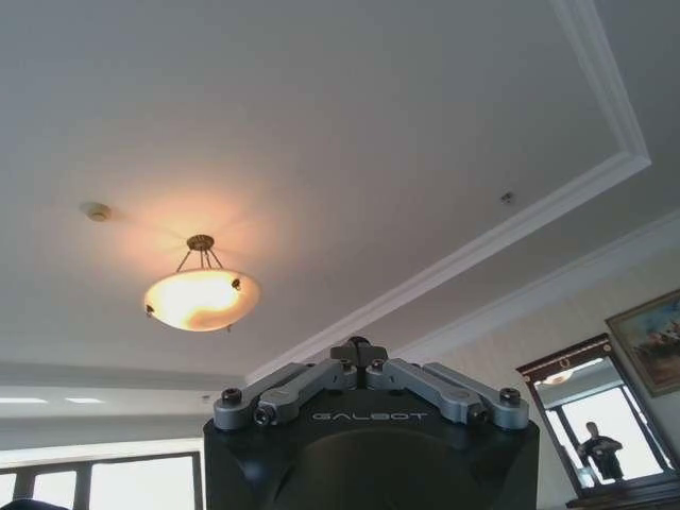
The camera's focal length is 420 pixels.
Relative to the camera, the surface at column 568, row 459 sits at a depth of 3.06 metres.
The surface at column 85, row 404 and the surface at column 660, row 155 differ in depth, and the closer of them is the surface at column 660, row 155.
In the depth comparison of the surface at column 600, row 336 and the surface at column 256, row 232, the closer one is the surface at column 256, row 232.
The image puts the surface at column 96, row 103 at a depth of 1.42 metres.
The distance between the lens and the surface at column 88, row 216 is 1.84 metres.
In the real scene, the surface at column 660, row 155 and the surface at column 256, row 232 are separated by 2.31 metres, point to point.
